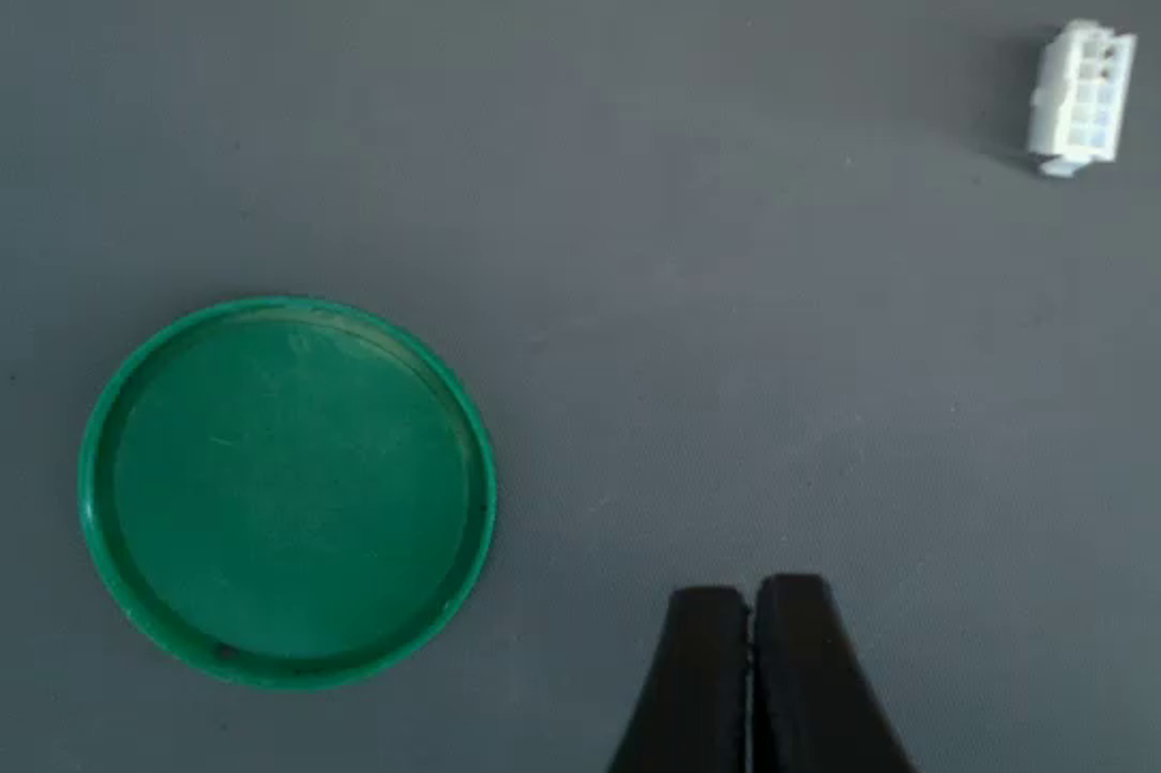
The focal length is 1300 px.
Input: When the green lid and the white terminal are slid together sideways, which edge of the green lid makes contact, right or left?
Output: right
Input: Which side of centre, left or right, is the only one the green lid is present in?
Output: left
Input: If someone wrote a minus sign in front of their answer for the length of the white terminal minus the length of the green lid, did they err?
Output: no
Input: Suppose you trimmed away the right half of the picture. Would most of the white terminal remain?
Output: no
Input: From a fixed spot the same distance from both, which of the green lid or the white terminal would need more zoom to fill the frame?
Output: the white terminal
